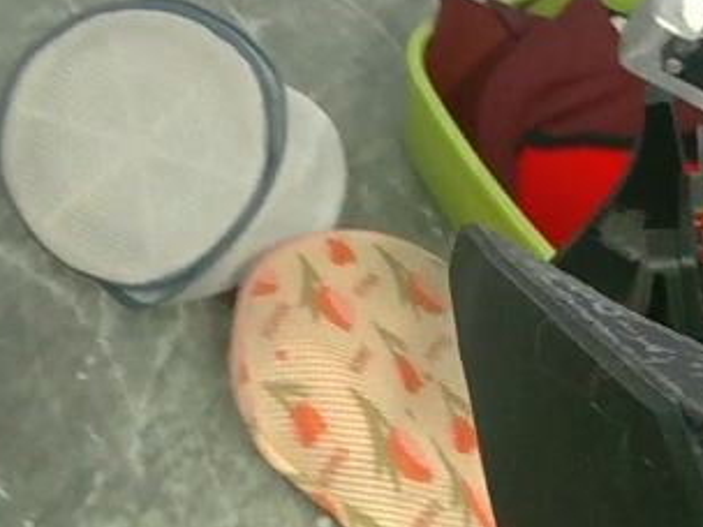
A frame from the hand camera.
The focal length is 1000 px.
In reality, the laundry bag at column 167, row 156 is 16.5cm wide.
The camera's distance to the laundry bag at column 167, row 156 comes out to 57.0cm.
